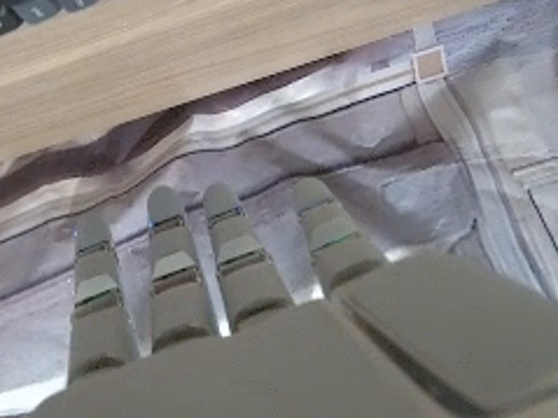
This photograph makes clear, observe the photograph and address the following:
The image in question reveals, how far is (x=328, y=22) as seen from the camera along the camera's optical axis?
1.295 ft

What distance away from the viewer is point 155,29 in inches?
12.14

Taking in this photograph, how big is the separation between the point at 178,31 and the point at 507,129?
291mm

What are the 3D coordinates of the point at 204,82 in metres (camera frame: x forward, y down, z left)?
(0.439, -0.097, 0.065)

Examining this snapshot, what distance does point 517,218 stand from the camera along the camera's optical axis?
0.457 meters

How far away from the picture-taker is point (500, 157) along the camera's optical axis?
0.473 m

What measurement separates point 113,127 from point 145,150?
37mm

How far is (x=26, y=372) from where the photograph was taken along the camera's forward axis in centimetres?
45.5

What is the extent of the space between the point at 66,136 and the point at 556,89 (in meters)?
0.419

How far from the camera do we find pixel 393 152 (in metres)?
0.482

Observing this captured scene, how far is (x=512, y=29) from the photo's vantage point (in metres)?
0.511

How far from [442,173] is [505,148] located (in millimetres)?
53

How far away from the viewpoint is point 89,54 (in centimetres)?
31.3

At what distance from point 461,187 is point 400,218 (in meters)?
0.049

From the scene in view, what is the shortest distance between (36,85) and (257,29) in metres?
0.154

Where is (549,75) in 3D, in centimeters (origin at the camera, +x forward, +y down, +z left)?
(50.9, -10.1, -21.3)

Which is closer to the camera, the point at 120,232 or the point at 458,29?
the point at 120,232

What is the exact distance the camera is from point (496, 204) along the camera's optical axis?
45.9cm

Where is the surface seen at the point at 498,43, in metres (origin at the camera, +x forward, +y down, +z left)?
(0.509, -0.129, -0.175)
